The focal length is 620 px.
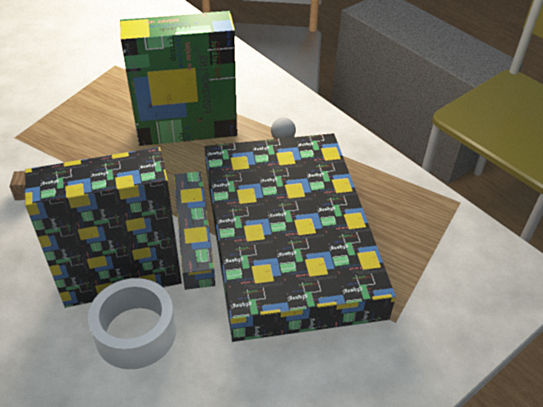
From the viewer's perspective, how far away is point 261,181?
914mm

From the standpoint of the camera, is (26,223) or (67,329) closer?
(67,329)

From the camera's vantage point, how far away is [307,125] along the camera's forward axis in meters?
1.089

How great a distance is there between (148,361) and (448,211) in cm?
49.7

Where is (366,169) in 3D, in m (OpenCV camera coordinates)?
(0.154, -0.056, 1.014)

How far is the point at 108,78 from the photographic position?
3.850ft

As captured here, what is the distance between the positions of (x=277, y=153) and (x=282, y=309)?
28.7 centimetres

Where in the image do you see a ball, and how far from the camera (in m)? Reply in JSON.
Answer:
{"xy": [282, 128], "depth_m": 1.024}

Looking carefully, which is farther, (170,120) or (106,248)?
(170,120)

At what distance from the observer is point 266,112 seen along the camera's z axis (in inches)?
43.82

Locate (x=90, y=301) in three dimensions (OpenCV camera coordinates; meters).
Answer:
(-0.239, 0.129, 0.822)

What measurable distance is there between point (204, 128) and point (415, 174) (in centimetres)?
35.4

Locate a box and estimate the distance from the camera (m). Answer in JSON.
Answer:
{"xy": [193, 231], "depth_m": 0.863}

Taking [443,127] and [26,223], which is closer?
[26,223]

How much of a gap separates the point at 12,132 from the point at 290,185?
1.648ft

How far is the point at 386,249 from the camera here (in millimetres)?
897

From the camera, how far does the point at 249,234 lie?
84.2 centimetres

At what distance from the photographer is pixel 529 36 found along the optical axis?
1.944 metres

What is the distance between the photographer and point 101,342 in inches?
28.72
